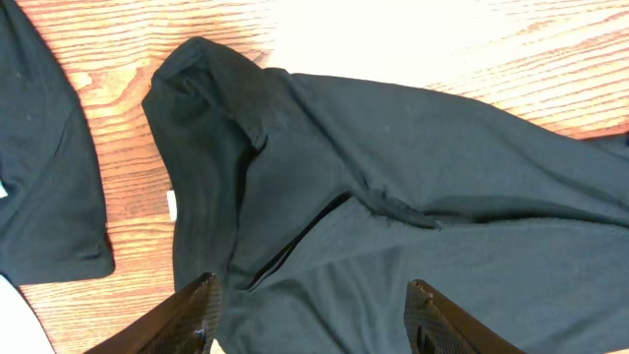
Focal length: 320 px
what's the forward distance to the black garment at (x=361, y=186) from the fingertips along the gripper's axis
Tell me briefly.
Answer: Close to 18.7 cm.
Is the black garment at (x=361, y=186) sitting left or right of the fingertips? Tell me briefly.
Answer: Right, I think.
